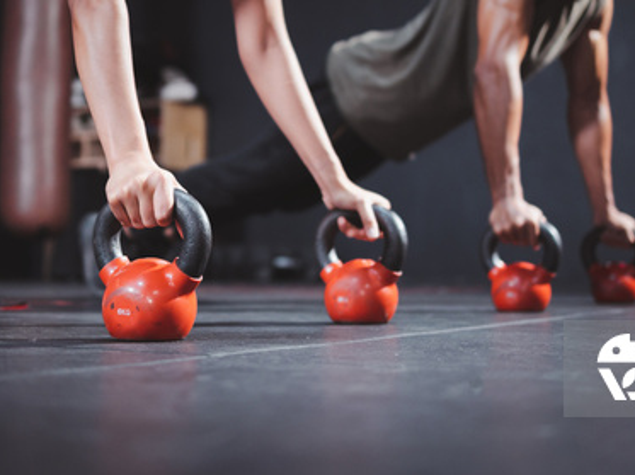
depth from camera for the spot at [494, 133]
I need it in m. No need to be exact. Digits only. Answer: 2.14
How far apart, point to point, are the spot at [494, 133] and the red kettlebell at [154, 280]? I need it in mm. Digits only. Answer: 1062
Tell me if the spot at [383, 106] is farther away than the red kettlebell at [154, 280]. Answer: yes
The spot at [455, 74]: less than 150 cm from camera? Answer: no
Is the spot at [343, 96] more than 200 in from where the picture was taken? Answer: no
